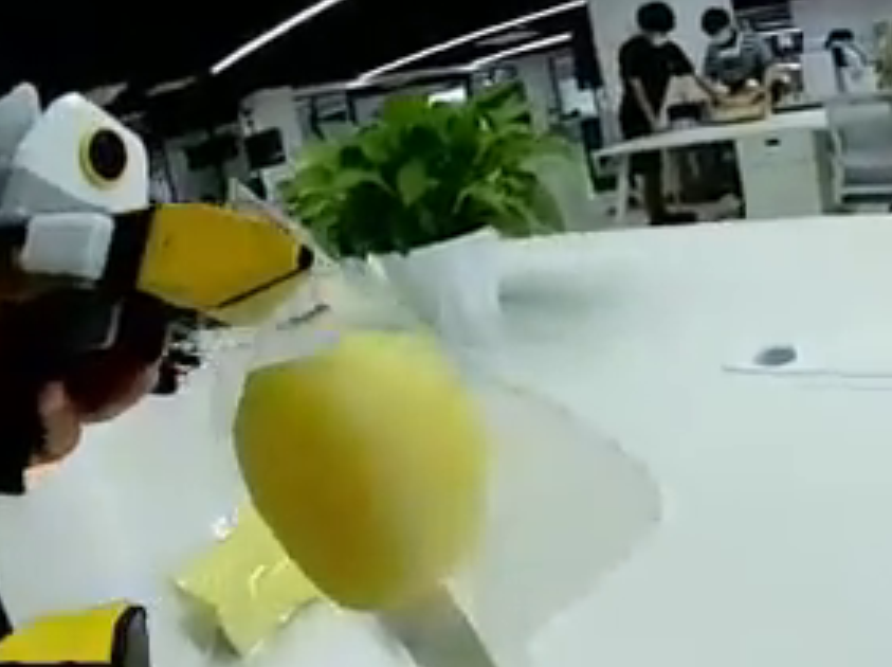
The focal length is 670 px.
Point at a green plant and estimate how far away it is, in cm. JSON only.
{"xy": [430, 173], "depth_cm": 77.6}
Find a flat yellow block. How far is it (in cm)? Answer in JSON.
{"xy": [249, 592], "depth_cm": 34.7}
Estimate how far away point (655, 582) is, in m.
0.35
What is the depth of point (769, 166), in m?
3.06
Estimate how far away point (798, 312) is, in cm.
68.5
